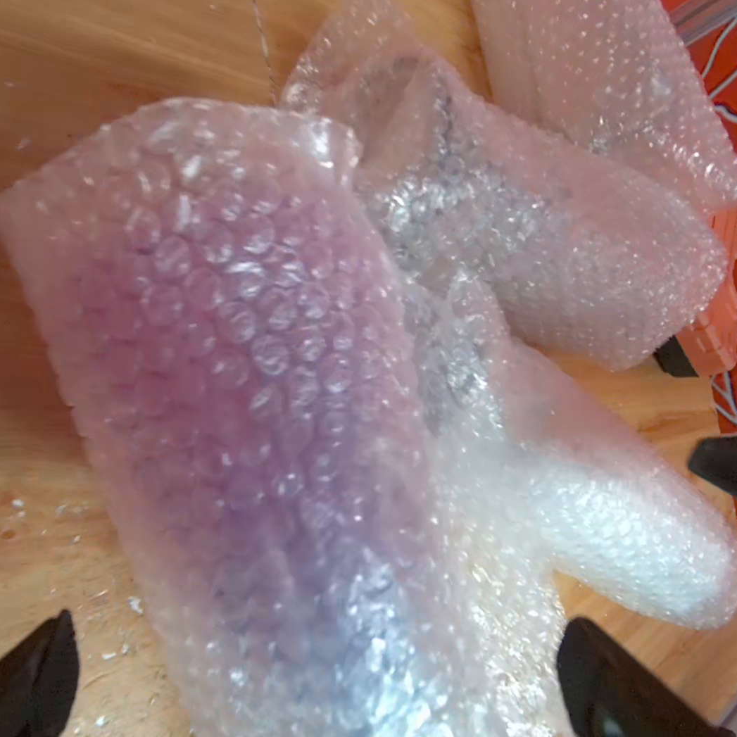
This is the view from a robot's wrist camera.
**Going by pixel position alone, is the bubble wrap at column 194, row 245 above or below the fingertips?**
The bubble wrap at column 194, row 245 appears above the fingertips in the image.

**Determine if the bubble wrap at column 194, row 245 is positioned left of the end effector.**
Yep

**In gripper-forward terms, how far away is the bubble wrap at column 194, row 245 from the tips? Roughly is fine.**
Only counting the approach direction, the bubble wrap at column 194, row 245 is forward of the fingertip plane by 2 inches.

